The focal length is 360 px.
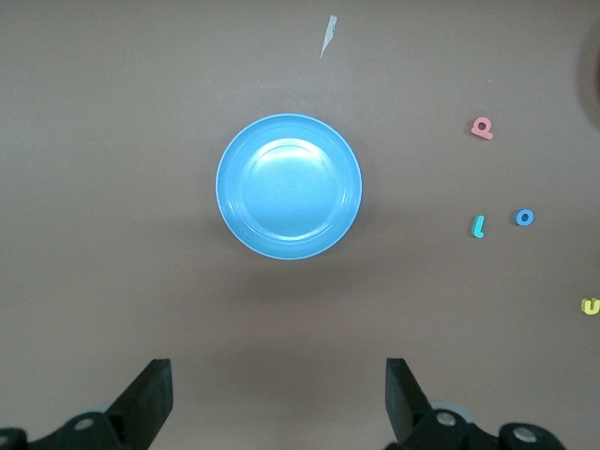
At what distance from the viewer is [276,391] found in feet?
1.90

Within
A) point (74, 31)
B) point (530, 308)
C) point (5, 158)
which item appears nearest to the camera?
point (74, 31)

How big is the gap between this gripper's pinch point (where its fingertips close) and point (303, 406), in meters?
0.48

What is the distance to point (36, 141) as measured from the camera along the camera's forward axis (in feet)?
1.63

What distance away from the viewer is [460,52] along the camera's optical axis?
0.48 meters

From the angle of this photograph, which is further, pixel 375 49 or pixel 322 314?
pixel 322 314

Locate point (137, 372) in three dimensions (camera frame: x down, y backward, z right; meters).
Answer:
(0.226, -0.569, -0.261)

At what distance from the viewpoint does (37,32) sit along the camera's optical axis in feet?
1.54

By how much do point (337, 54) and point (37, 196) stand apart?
46.3 centimetres

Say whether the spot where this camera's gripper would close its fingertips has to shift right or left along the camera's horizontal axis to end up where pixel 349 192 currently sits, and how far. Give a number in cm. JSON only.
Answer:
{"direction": "right", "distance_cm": 7.5}

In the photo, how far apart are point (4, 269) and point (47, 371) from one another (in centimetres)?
17.3

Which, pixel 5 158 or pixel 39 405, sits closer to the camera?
pixel 5 158

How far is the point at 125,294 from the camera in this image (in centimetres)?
54.3

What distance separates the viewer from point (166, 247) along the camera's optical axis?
0.53 metres

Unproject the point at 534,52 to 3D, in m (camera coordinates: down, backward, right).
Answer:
(-0.237, -0.485, 0.312)

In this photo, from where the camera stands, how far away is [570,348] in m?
0.57

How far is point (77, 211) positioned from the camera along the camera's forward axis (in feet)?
1.70

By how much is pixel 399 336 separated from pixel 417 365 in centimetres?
6.0

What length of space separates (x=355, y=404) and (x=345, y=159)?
0.39m

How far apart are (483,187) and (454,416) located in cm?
48.3

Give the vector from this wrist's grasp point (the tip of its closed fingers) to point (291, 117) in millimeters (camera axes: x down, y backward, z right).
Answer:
(-208, -312, -5)

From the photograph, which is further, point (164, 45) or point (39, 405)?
point (39, 405)

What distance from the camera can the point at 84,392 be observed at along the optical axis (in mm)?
574

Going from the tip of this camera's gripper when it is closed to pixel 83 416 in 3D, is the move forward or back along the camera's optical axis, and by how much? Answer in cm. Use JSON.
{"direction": "back", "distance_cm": 5.9}

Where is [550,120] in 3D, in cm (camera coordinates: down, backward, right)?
(-15.2, -50.3, 34.6)

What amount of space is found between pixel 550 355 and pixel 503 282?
0.502 ft

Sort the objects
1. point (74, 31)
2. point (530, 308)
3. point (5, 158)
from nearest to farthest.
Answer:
point (74, 31) < point (5, 158) < point (530, 308)
